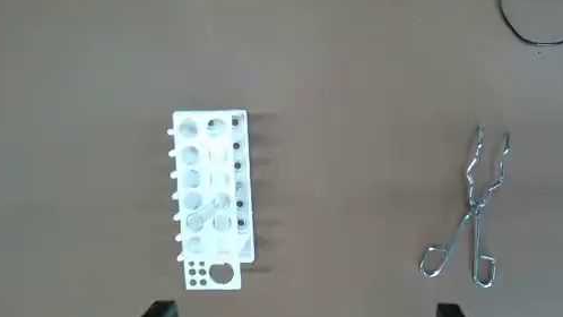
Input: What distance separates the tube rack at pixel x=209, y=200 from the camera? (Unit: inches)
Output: 21.2 in
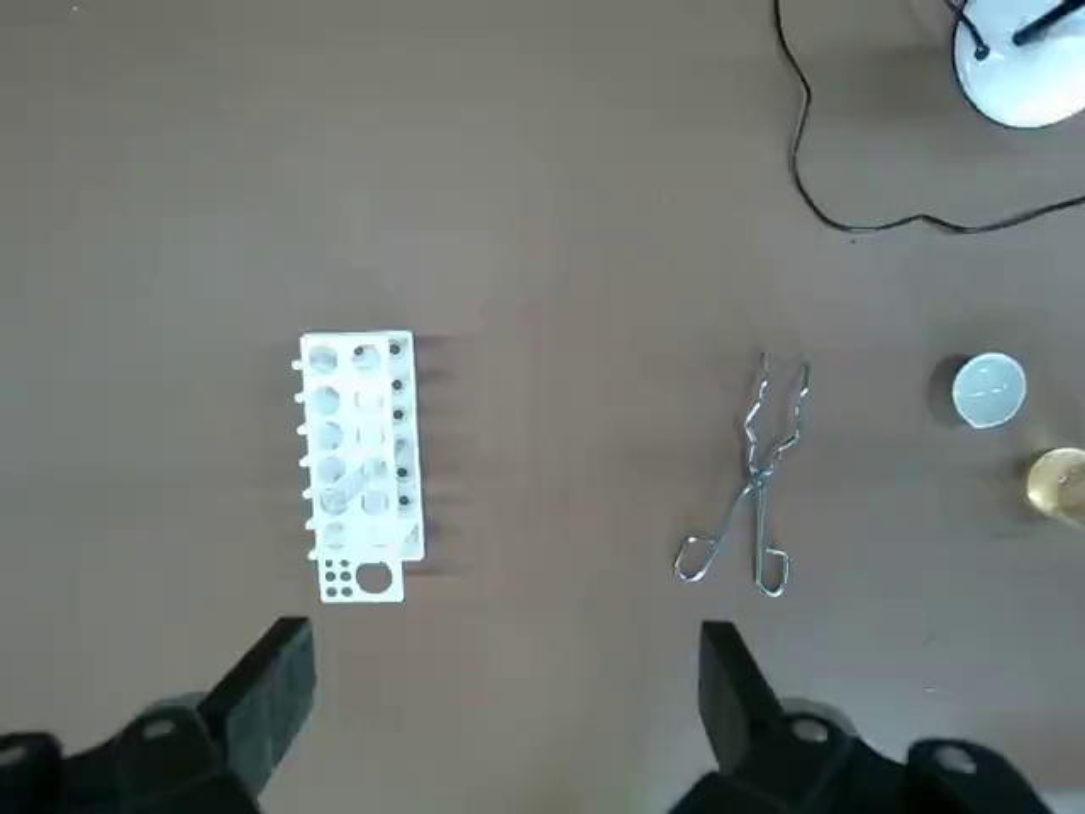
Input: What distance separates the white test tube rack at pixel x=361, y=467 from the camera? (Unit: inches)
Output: 21.0 in
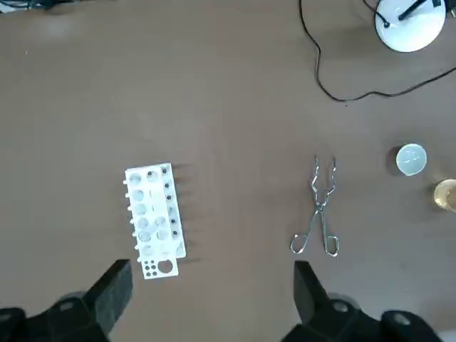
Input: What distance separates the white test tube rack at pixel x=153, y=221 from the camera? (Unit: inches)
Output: 21.4 in
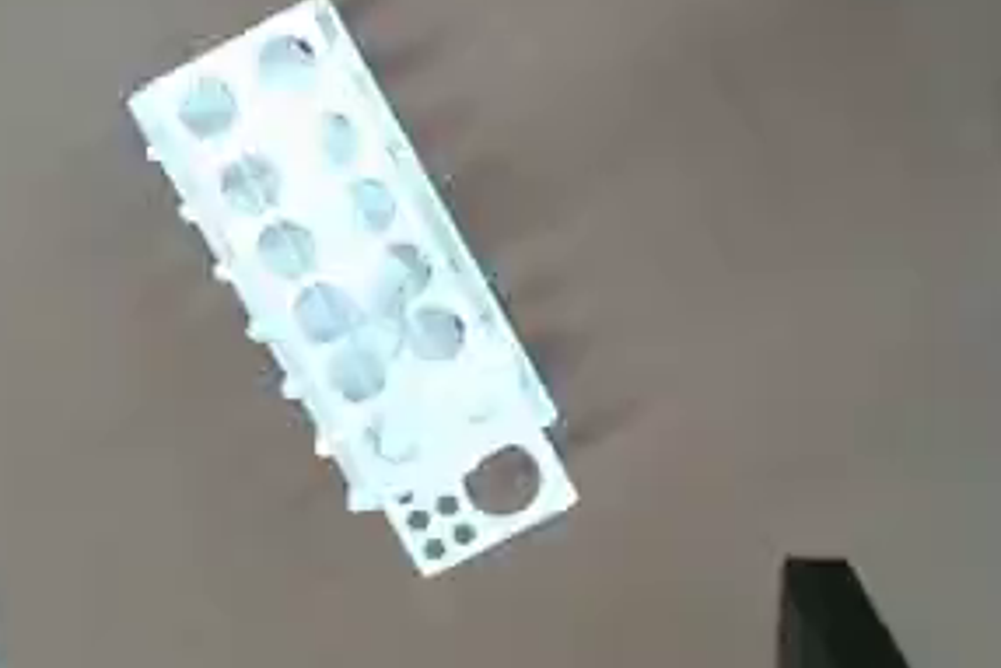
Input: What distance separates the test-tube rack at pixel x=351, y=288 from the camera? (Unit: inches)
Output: 20.6 in
